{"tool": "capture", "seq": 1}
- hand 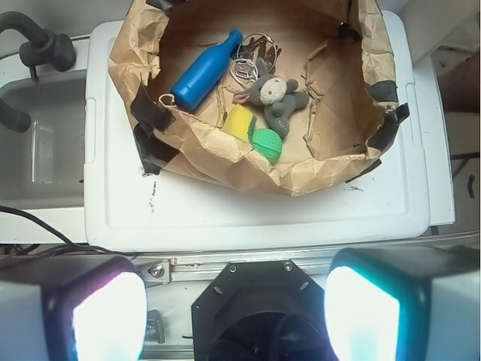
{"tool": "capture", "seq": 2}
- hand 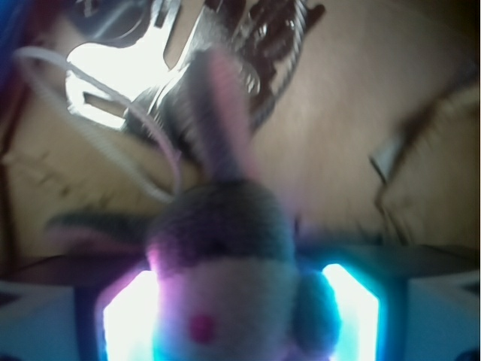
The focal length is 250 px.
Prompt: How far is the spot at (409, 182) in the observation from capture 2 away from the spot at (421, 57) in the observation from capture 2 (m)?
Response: Roughly 0.04 m.

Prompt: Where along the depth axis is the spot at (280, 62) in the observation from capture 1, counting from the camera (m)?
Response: It's about 0.31 m away.

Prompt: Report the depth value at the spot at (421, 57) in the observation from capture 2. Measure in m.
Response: Its depth is about 0.08 m.

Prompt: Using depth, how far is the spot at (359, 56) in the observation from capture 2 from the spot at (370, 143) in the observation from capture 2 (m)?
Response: Approximately 0.03 m.

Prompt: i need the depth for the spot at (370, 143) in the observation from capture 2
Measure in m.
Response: Approximately 0.08 m.

